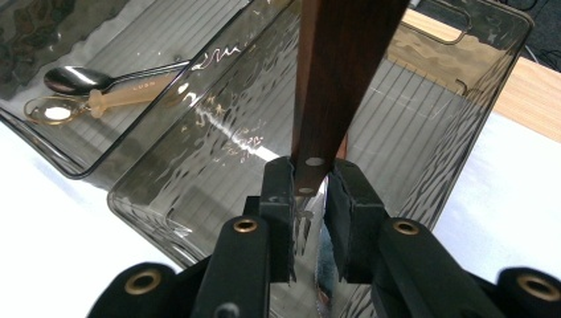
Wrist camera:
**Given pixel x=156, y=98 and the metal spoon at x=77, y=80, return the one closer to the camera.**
Pixel x=156, y=98.

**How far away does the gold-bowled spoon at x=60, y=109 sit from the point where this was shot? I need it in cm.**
26.0cm.

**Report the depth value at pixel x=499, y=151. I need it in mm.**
241mm.

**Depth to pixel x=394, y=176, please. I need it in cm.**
23.3cm.

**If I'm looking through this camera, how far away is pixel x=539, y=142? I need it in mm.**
243mm.

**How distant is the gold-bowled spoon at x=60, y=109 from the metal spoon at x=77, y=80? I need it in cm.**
3.2cm.

